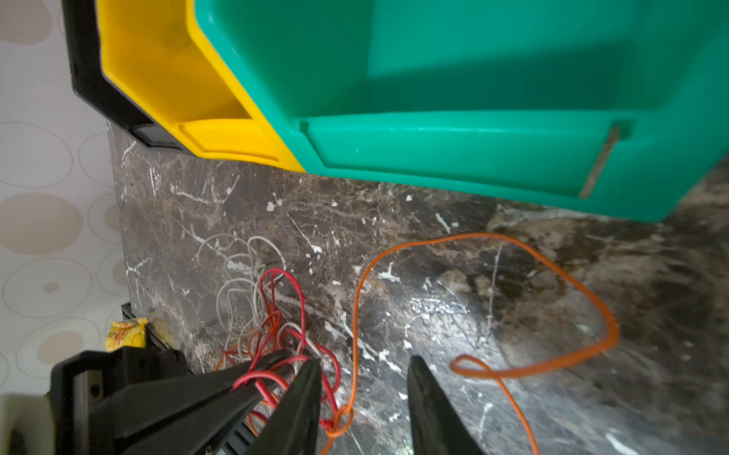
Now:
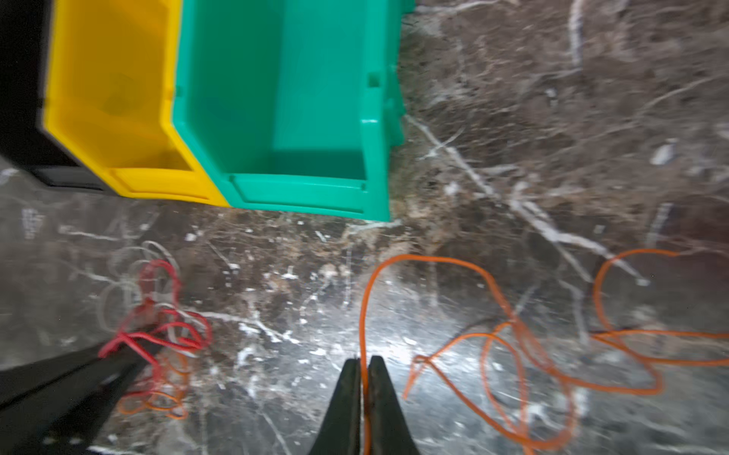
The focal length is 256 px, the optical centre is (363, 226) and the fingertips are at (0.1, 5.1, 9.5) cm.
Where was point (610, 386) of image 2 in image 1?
out of view
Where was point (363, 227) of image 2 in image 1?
[535, 215]
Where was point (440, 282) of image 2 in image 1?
out of view
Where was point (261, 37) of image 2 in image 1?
out of view
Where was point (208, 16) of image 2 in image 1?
out of view
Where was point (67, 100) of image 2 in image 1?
[119, 32]
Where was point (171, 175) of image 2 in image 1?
[234, 127]
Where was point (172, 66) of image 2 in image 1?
out of view
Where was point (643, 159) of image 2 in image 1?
out of view
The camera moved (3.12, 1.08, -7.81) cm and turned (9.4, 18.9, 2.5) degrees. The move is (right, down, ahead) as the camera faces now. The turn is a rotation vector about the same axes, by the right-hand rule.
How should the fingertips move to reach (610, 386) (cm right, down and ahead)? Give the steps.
Same point in image 1: out of view, so can't triangulate
Depth ≈ 14.9 cm
Right of the camera ≈ 14.5 cm
Down from the camera ≈ 8.8 cm
Offset = (right, down, depth) - fingertips = (14.5, 8.8, 14.9) - (0.1, 5.1, 9.5) = (14.4, 3.7, 5.4) cm
Is that point where the fingertips would close? no
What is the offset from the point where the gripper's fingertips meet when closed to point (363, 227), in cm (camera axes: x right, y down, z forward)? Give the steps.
Same point in image 1: (535, 215)
Lens distortion: small
With the camera's turn undone = (535, 215) rotated by (-9.4, -18.9, -2.5) degrees = (432, 251)
Shift in x = 432 - 363 = 69 px
Pixels from centre = 432 - 363 = 69 px
Depth = (focal length × move right - pixels from centre × move ahead) / shift = (256 × 3.12 - 69 × (-7.81)) / 69 = (798.72 - (-538.89)) / 69 = 1337.61 / 69 = 19.4 cm
Right of the camera = (x - centre x) × depth / focal length = (363 - 363) × 19.4 / 256 = 0.0 cm
Down from the camera = (y - centre y) × depth / focal length = (227 - 226) × 19.4 / 256 = 0.1 cm
Offset = (right, down, depth) - fingertips = (0.0, 0.1, 19.4) - (0.1, 5.1, 9.5) = (-0.1, -5.0, 9.9) cm
Is that point where the fingertips would close? no
